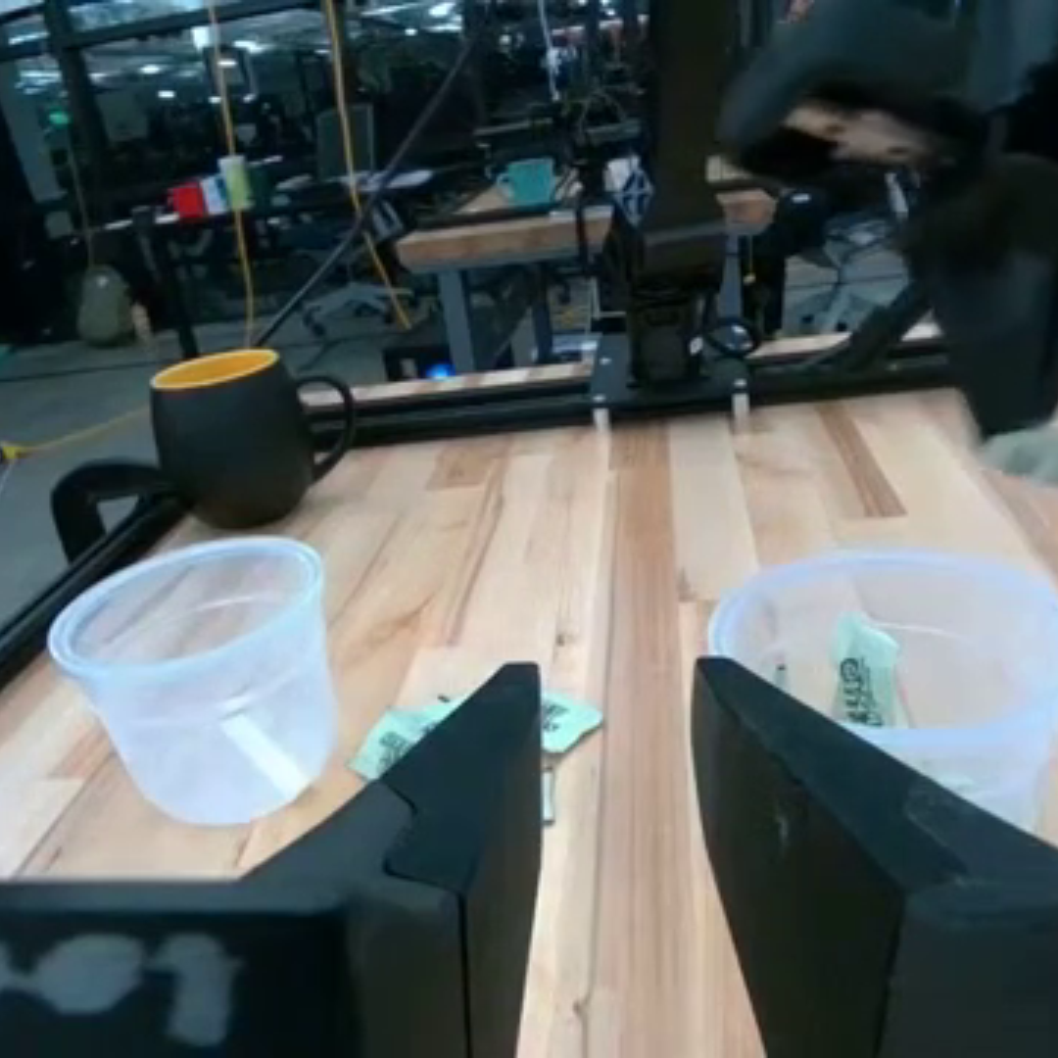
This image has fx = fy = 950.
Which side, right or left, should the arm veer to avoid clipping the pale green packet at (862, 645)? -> left
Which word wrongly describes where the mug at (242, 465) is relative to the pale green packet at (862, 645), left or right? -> right
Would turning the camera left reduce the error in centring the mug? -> yes
